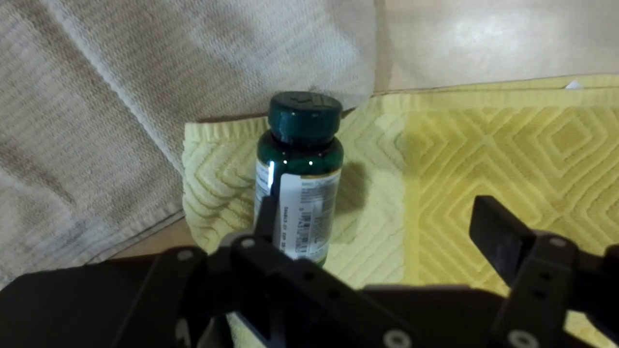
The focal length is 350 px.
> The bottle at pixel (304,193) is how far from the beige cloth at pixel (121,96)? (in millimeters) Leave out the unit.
138
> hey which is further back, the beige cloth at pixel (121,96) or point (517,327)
beige cloth at pixel (121,96)
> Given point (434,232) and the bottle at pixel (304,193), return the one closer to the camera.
bottle at pixel (304,193)
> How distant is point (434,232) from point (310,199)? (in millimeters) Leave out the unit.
120
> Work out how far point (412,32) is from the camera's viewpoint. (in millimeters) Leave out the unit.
230
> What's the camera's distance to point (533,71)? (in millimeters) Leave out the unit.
238
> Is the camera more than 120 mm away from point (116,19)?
Yes.
